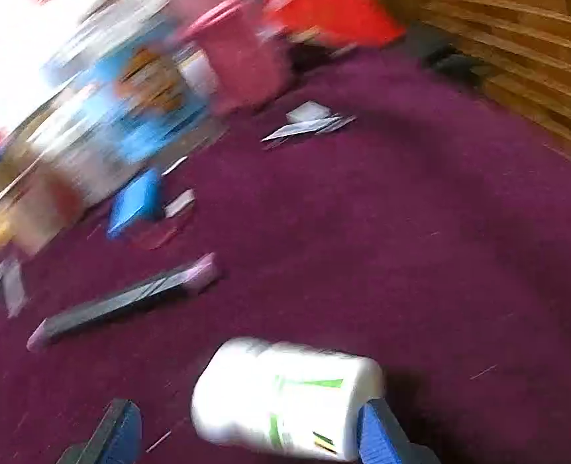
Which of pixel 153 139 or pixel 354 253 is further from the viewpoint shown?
pixel 153 139

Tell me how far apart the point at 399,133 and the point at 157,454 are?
8.83 inches

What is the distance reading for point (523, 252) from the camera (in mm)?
150

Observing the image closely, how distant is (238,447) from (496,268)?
127 mm

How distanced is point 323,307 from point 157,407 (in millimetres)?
90

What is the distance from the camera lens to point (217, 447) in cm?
14.3

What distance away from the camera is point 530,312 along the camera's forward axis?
0.132 meters

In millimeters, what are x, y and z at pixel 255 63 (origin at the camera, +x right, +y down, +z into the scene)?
(-25, -161, 363)

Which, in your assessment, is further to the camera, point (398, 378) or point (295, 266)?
point (295, 266)

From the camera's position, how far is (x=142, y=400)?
177mm

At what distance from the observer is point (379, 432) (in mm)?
94

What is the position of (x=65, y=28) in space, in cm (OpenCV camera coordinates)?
(-18.9, -19.5, 29.9)

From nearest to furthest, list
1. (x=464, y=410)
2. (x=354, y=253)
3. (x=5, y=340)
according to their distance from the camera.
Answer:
(x=464, y=410) → (x=354, y=253) → (x=5, y=340)

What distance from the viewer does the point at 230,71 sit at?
1.180ft

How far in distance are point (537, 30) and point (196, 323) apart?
0.840m

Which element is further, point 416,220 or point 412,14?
point 412,14

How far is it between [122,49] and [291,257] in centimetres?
23.6

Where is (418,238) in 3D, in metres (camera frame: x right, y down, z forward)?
(0.063, 0.002, 0.185)

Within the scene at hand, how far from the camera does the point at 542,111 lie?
2.484 feet

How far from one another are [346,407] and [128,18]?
339 mm

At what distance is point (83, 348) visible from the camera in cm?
22.7

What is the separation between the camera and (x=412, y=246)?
0.183m

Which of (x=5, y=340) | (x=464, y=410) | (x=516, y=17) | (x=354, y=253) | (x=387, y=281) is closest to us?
(x=464, y=410)
